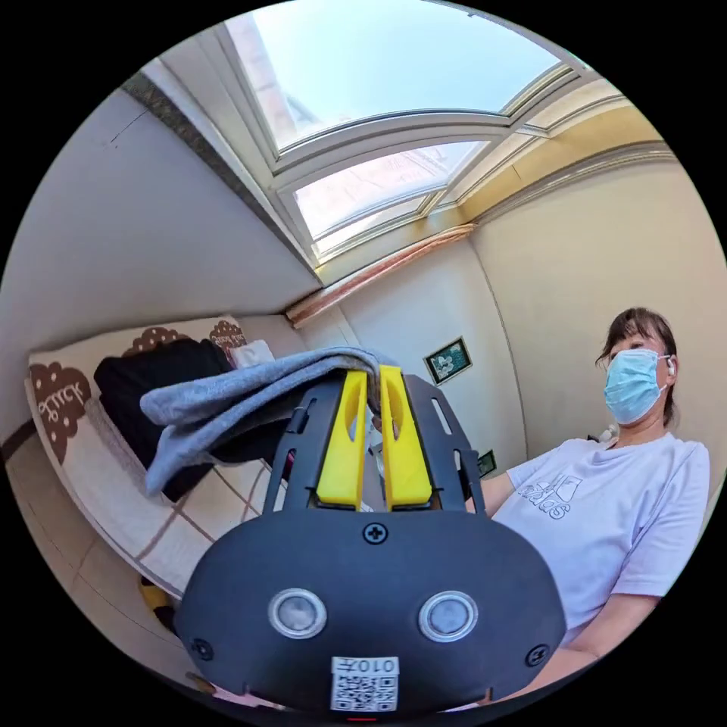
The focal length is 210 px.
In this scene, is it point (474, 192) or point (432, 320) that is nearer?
point (474, 192)

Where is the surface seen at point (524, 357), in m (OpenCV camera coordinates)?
(2.143, -0.167, 2.397)

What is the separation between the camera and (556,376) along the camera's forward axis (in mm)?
1900

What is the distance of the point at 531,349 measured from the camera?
2.20 metres

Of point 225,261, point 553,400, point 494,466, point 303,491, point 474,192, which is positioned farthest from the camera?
point 494,466

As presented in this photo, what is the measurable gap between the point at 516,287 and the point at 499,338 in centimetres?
83.4

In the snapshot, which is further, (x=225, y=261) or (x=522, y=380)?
(x=522, y=380)

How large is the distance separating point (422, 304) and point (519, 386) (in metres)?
2.05

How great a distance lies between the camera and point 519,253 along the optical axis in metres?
1.62

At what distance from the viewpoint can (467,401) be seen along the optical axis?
278.6cm

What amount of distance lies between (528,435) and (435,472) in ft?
13.85

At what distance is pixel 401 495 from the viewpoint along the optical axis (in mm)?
61

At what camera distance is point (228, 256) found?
1.594 ft

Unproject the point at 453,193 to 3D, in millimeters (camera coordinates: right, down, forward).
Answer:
(881, -1776, 1583)

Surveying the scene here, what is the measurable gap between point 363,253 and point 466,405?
2.37 metres

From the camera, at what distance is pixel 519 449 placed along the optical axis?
3.20m

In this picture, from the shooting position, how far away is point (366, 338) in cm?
242.2

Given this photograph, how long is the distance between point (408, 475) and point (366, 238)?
6.926 ft

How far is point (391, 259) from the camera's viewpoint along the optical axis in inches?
71.62

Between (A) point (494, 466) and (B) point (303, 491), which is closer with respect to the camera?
(B) point (303, 491)

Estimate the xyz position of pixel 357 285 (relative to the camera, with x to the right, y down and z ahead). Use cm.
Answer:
(-8.0, -78.1, 188.1)

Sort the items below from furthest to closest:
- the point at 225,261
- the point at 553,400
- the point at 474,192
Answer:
1. the point at 553,400
2. the point at 474,192
3. the point at 225,261

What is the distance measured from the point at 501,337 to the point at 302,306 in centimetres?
258.9
